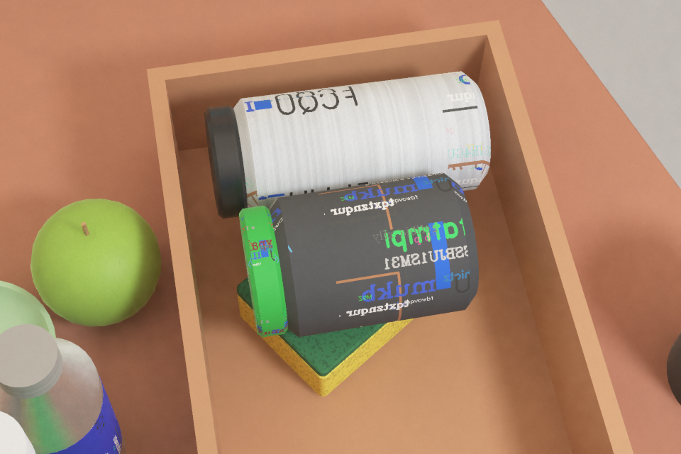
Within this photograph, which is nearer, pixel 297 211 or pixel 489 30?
pixel 297 211

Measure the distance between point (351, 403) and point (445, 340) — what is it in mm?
64

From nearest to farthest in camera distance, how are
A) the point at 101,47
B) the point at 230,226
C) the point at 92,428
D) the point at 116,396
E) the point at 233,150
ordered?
the point at 92,428, the point at 233,150, the point at 116,396, the point at 230,226, the point at 101,47

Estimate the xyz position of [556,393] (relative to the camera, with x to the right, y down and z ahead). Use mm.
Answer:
(116, 90, 670)

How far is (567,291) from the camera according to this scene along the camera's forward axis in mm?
622

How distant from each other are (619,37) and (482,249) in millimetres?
959

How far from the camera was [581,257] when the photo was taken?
28.23 inches

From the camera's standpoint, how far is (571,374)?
634mm

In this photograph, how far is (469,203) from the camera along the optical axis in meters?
0.73

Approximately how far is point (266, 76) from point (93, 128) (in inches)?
4.97

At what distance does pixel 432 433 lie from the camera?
0.66m

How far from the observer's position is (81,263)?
0.64 meters

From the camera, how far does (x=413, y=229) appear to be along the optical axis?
0.60m

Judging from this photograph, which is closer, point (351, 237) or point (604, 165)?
point (351, 237)

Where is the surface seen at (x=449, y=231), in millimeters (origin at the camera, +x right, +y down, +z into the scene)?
(53, 2, 601)

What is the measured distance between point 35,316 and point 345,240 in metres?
0.19

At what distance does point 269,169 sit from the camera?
0.63 metres

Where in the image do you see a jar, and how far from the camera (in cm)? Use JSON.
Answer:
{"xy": [347, 139], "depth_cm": 63.6}
